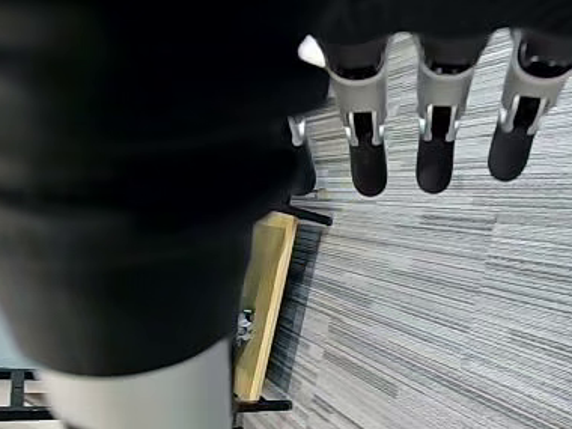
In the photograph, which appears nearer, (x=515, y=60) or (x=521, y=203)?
(x=515, y=60)

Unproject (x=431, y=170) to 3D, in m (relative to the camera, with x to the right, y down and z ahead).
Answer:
(0.055, -0.016, 0.175)

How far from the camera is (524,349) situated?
2.213 feet

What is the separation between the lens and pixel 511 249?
751mm

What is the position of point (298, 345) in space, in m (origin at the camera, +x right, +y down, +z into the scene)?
(0.037, 0.360, 1.261)

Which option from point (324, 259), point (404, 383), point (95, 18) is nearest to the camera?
point (95, 18)

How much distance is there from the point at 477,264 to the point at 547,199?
158mm

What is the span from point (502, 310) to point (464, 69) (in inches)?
27.72

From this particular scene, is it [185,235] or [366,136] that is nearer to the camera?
[185,235]

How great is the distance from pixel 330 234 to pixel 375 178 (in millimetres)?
1091

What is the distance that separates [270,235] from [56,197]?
4.149ft

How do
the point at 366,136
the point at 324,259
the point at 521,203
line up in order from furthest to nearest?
the point at 324,259 → the point at 521,203 → the point at 366,136

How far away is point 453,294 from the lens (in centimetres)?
83.1

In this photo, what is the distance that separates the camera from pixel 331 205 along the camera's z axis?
50.65 inches

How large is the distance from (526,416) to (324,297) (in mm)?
631

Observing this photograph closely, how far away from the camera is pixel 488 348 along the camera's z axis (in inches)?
28.86

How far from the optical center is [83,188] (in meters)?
0.046

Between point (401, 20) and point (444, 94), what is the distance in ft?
0.257

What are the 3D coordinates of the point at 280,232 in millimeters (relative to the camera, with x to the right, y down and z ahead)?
(-9, 51, 1271)

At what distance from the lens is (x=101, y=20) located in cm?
4.4

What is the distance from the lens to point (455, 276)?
0.839 metres

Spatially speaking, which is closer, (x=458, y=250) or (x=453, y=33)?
(x=453, y=33)

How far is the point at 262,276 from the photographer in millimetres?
1297
